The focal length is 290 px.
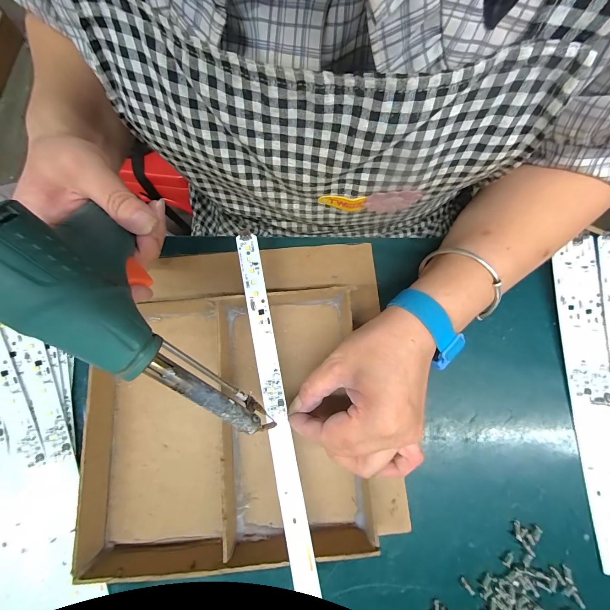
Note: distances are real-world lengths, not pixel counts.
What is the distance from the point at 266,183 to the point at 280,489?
0.759ft

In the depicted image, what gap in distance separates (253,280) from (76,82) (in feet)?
0.692

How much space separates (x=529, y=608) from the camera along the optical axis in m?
0.231

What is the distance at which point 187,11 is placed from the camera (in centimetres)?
13.7

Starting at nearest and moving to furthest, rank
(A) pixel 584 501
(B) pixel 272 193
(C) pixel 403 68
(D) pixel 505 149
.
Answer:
(C) pixel 403 68
(D) pixel 505 149
(B) pixel 272 193
(A) pixel 584 501

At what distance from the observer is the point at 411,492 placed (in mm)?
251

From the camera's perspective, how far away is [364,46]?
0.142 metres

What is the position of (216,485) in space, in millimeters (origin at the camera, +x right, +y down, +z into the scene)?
(-75, 153, 247)

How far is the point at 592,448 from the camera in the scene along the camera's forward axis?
255 millimetres

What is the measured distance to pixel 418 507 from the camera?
0.249 metres

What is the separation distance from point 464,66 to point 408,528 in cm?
31.6

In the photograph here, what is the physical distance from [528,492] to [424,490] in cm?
9.2

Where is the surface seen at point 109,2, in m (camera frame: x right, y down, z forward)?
(-0.097, -0.150, 0.144)

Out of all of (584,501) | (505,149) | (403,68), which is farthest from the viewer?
(584,501)

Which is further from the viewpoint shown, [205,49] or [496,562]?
[496,562]

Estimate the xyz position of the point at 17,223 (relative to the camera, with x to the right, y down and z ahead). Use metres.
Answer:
(-0.117, -0.033, 0.118)

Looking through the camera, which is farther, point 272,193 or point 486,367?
point 486,367

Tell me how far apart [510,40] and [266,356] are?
228 millimetres

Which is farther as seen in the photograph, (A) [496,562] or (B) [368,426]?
(A) [496,562]

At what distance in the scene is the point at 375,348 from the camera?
192mm

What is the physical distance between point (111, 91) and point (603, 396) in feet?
1.488

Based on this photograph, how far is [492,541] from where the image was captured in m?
0.245

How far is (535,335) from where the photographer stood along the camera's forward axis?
0.899ft
